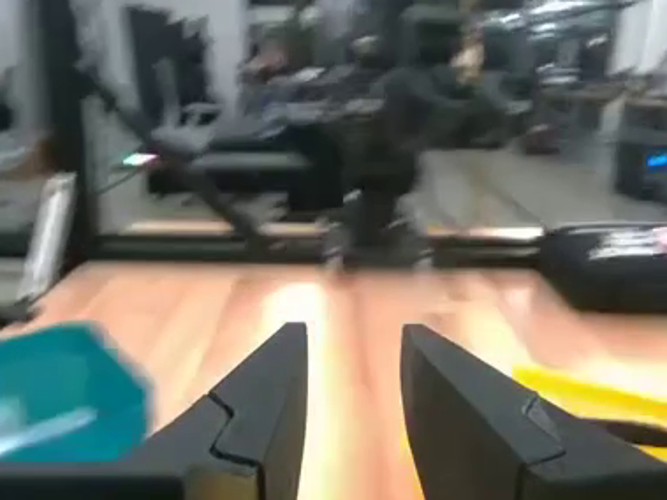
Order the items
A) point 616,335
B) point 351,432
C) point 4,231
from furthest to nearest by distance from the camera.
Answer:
point 4,231, point 616,335, point 351,432

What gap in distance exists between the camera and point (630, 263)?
1.842ft

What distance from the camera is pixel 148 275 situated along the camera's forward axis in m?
0.643

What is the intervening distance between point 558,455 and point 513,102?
1.679ft

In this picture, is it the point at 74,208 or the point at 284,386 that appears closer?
the point at 284,386

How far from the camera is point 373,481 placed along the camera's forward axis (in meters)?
0.337

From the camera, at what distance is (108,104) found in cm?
64.1

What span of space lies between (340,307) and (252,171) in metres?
0.490

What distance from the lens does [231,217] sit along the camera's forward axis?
69.4 cm

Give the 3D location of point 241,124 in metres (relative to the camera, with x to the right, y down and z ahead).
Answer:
(-0.192, -0.262, 1.181)

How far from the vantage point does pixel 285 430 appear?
0.245 ft

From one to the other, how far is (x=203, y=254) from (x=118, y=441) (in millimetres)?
409

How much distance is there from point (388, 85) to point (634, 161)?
14.205 feet

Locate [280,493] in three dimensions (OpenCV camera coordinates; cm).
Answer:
(-0.7, 3.1, 7.2)

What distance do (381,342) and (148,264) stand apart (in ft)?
1.046

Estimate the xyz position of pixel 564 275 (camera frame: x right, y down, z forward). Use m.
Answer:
(0.241, 0.027, 0.609)

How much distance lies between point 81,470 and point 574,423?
0.182 feet

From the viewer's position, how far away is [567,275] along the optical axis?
1.972ft

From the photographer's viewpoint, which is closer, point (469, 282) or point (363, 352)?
point (363, 352)

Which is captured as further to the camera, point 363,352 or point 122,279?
point 122,279

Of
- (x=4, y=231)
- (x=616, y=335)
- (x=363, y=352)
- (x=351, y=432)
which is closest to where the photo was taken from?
(x=351, y=432)

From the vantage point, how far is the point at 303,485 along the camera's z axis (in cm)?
33.2

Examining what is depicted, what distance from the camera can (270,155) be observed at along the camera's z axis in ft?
3.443
